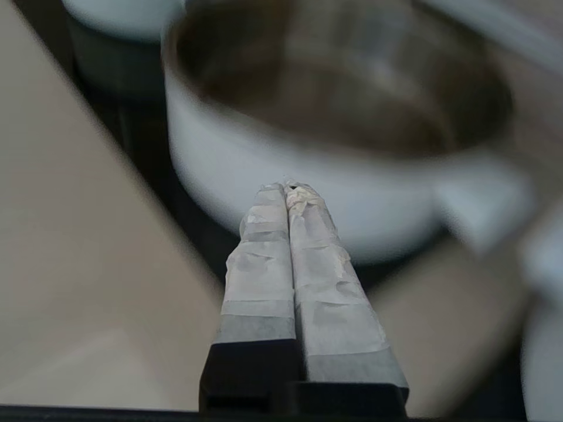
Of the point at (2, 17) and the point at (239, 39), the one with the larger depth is the point at (2, 17).
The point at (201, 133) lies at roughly 28.2cm from the camera.
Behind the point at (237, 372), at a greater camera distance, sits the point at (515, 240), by 30.2cm.
